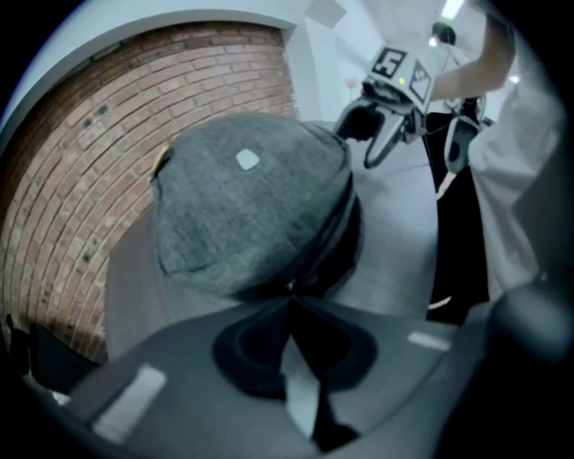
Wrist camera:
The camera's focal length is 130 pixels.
Question: Okay, the spot at pixel 354,290 versus the spot at pixel 369,219: which one's closer to the camera?
Answer: spot at pixel 354,290

Question: How far from the camera would you say the spot at pixel 175,309 is, in centimeters? No need to be exact.
Answer: 14

Question: Is distance camera to the spot at pixel 404,159 smaller than 60 cm?
Answer: yep

